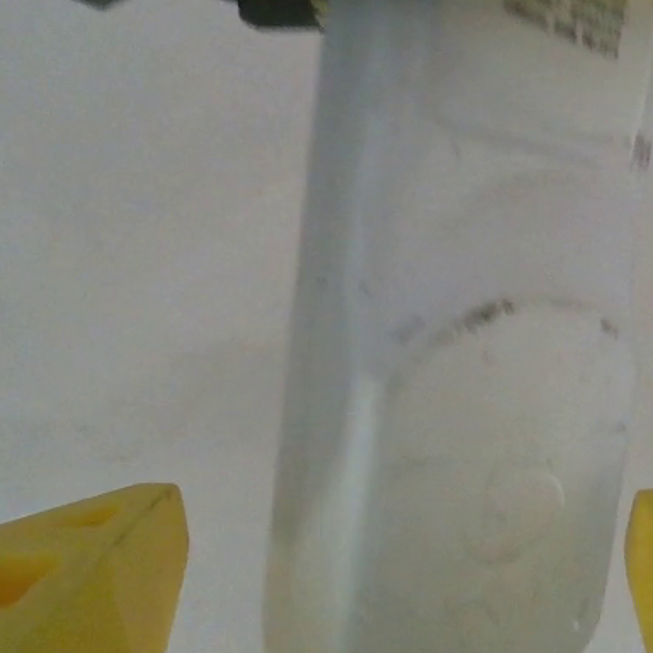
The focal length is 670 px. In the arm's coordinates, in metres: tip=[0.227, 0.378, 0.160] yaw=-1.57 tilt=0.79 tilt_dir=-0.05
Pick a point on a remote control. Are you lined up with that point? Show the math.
Remote control: at (470, 366)
Going straight down, the gripper lands at: (407, 519)
Offset right in the image ≈ 0.007 m
Offset up in the image ≈ 0.018 m
Image right, in the arm's axes = (cos(yaw), sin(yaw)) = (cos(-1.57), sin(-1.57)) = (0.001, -1.000)
Image up, in the arm's axes = (-sin(yaw), cos(yaw)) = (1.000, 0.001)
Move = offset right × image right + offset up × image up = 0.007 × (0.001, -1.000) + 0.018 × (1.000, 0.001) = (0.018, -0.007) m
New position = tip + move = (0.227, 0.378) + (0.018, -0.007) = (0.245, 0.371) m
Length of the move = √(0.018² + (-0.007)²) = 0.019 m
Lined up (within 0.02 m)? 0.019 < 0.02, so yes
